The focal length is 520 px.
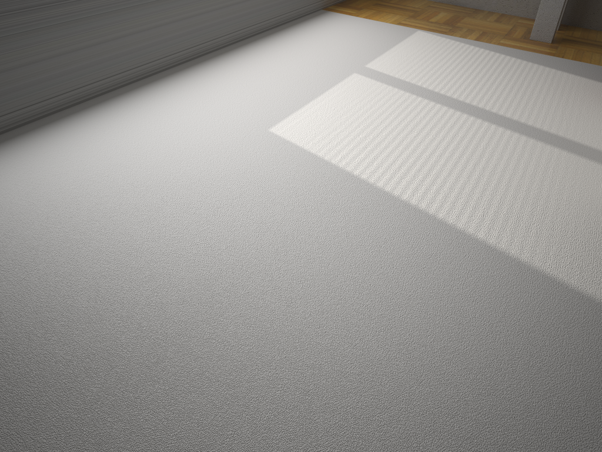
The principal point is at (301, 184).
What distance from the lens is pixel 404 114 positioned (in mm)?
3290

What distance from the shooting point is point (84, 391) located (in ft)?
4.82

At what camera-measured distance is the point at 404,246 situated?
84.0 inches

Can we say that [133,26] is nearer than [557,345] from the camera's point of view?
No

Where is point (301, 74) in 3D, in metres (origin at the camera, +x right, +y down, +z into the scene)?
(0.00, -0.80, 3.78)

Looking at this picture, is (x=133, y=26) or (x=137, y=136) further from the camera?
(x=133, y=26)

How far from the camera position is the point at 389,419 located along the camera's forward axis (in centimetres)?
146

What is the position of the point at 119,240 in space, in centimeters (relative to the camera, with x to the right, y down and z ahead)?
(-72, 22, 204)

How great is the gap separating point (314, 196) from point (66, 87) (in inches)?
64.3

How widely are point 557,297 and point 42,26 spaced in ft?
8.99

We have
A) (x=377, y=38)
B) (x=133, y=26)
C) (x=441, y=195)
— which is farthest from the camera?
(x=377, y=38)

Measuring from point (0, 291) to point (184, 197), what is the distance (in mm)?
811

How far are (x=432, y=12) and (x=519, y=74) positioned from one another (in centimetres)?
196

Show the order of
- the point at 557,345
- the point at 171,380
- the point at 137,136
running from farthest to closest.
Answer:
the point at 137,136 → the point at 557,345 → the point at 171,380

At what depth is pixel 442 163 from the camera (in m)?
2.77

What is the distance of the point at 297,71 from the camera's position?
12.6ft

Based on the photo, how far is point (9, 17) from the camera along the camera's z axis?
8.37ft

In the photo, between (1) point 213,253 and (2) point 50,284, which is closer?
(2) point 50,284

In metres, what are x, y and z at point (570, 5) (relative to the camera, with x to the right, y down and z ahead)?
(2.89, -1.92, 5.57)

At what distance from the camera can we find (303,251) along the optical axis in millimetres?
2065

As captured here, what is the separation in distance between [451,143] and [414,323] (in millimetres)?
1480

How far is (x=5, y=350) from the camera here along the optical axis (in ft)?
5.14

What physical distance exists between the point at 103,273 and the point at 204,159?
905 millimetres
